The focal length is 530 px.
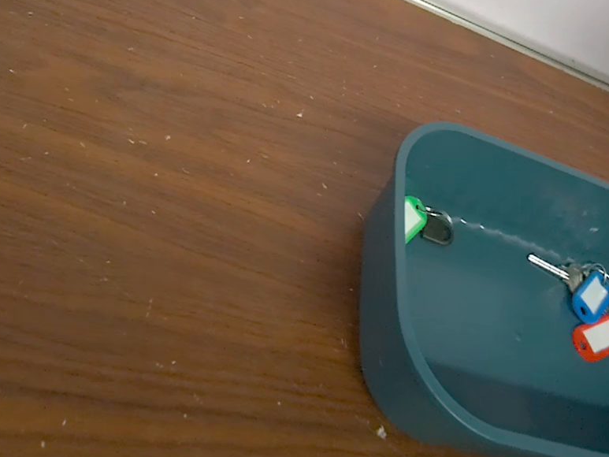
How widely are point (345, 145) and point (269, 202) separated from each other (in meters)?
0.08

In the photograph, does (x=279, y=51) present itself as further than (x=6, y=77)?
Yes

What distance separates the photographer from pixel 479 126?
42.8 cm

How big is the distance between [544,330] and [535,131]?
0.602ft

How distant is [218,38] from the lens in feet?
1.19

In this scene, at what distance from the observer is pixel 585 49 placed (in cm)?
53.5

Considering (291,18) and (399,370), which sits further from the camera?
(291,18)

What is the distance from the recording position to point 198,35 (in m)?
0.36

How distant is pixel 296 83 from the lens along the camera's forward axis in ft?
1.22

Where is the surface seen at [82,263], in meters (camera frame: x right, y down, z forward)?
(-0.107, 0.015, 0.261)

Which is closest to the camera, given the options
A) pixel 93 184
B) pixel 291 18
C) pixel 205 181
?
pixel 93 184

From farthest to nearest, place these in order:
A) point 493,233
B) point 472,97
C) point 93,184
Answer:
1. point 472,97
2. point 493,233
3. point 93,184

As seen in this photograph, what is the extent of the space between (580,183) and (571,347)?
0.330ft

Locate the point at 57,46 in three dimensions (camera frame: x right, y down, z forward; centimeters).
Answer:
(-14.6, -10.1, 30.9)

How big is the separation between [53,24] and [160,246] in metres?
0.15

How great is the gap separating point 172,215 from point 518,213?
0.739 feet

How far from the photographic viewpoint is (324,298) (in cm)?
30.2

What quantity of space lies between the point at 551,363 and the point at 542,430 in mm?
42

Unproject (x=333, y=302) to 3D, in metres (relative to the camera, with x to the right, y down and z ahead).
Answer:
(0.017, 0.038, 0.303)

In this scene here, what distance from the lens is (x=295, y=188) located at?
328 mm

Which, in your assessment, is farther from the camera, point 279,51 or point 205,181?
point 279,51

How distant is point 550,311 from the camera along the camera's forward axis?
0.36 metres

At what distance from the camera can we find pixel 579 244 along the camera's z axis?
371 mm
